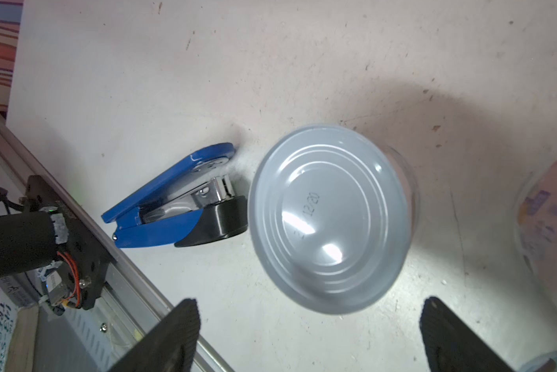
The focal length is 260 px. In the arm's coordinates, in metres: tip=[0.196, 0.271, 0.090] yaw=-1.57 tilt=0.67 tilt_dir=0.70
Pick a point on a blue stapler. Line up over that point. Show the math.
Blue stapler: pixel (176, 208)
Going straight down, the gripper lands at: (327, 290)
Gap right in the image ~ -0.147 m
Gap up in the image ~ 0.019 m
Image right, in the arm's axes = (cos(yaw), sin(yaw)) = (cos(-1.57), sin(-1.57)) = (0.001, -1.000)
Image up, in the arm's axes = (-sin(yaw), cos(yaw)) = (1.000, 0.001)
Move = gap right * image right + gap up * image up = -0.147 * (0.001, -1.000) + 0.019 * (1.000, 0.001) = (0.019, 0.147) m
Goal = tip + move = (0.196, 0.271) + (0.019, 0.147) = (0.215, 0.418) m
Distance to move = sqrt(0.019**2 + 0.147**2) = 0.148 m
Lined up already (within 0.02 m)? 0.148 >= 0.02, so no
